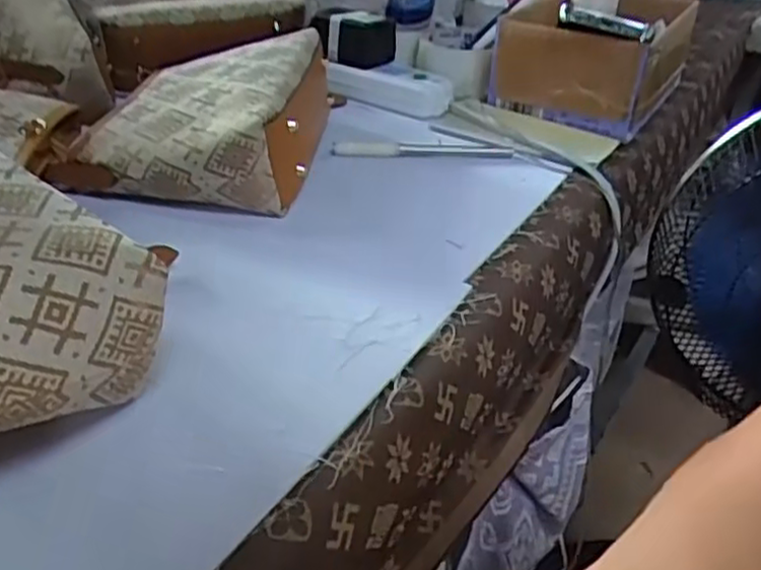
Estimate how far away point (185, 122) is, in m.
0.532
